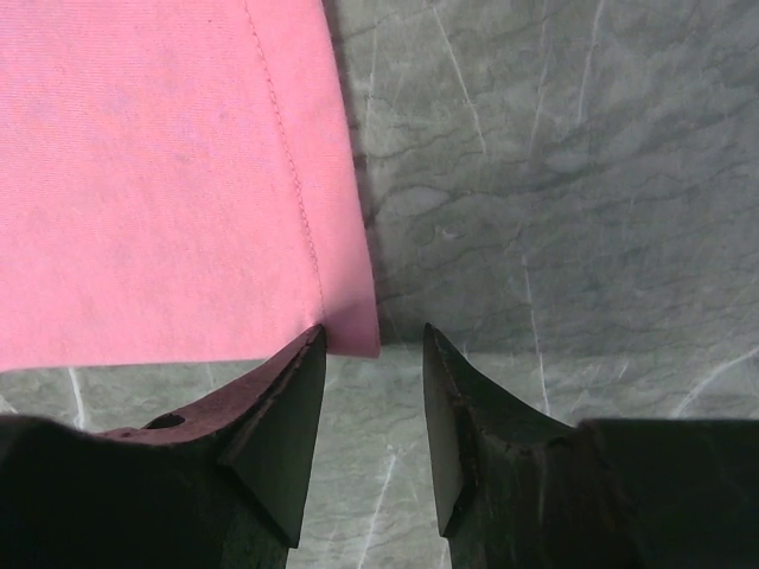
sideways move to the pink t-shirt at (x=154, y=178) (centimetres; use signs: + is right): -6.0
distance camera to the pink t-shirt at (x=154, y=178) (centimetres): 12.9
